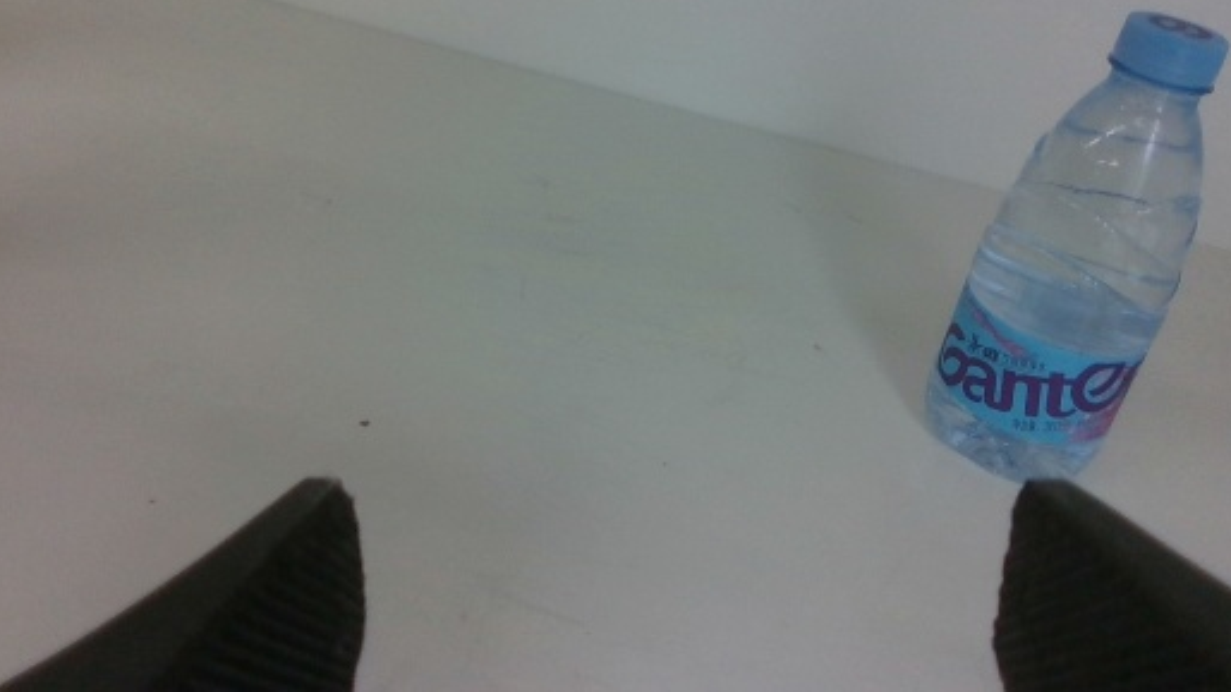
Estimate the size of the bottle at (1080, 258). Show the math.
Real size ≈ 16.4 cm
Opposite edges: (993, 469), (1180, 20)
Size in pixels = √((1180 - 993)² + (469 - 20)²) = 486 px
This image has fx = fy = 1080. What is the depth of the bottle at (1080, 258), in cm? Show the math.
Distance from the camera = focal length · real size / size in pixels = 1080 · 16.4 / 486 = 36.4 cm
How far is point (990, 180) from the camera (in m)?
0.623
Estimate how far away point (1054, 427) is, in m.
0.373
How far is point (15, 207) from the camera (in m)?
0.448
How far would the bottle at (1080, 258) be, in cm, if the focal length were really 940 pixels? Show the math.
Distance from the camera = focal length · real size / size in pixels = 940 · 16.4 / 486 = 31.7 cm
